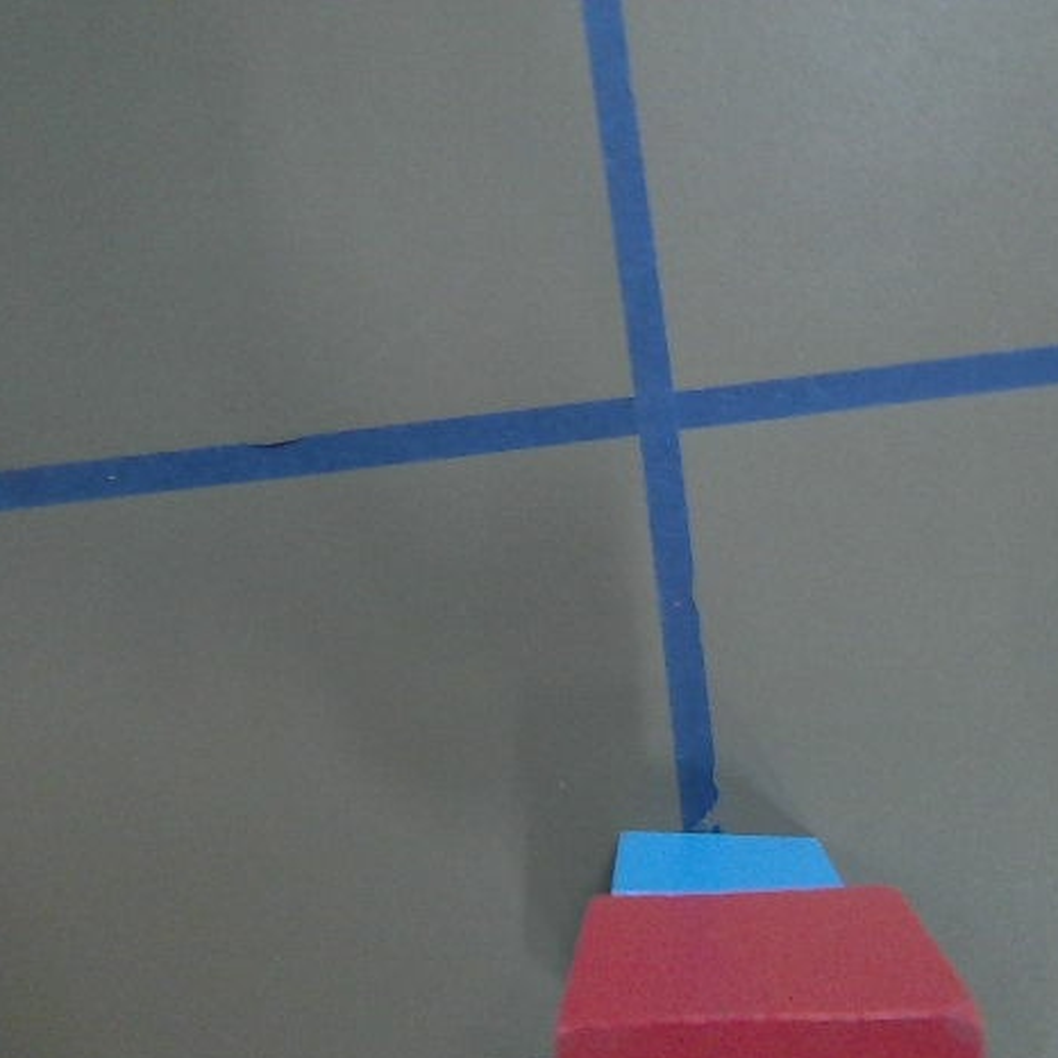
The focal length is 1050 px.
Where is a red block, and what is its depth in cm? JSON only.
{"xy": [777, 986], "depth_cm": 13.8}
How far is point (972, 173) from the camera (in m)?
0.266
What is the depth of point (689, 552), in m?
0.264
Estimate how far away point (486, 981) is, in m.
0.263
